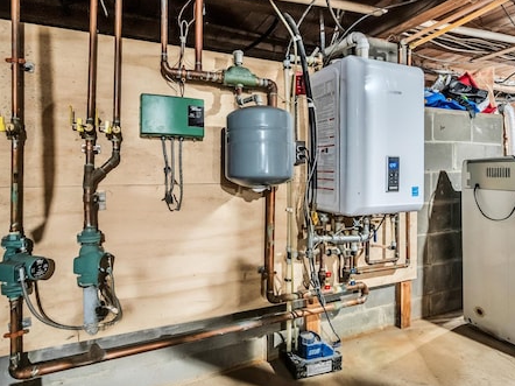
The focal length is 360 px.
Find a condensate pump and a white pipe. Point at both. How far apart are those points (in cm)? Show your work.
Condensate pump: pixel (312, 357), depth ≈ 171.5 cm
White pipe: pixel (512, 130), depth ≈ 247.0 cm
Gap across the image ≈ 186.5 cm
Depth gap = 247.0 − 171.5 = 75.5 cm
Distance = √(gap across the image² + depth gap²) = √(186.5² + 75.5²) = 201.2 cm
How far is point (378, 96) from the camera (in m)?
1.487
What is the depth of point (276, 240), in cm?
171.1
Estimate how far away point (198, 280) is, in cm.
155.7
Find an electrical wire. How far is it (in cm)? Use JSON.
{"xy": [61, 325], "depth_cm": 127.2}
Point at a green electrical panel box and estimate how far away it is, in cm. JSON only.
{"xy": [171, 117], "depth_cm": 146.9}
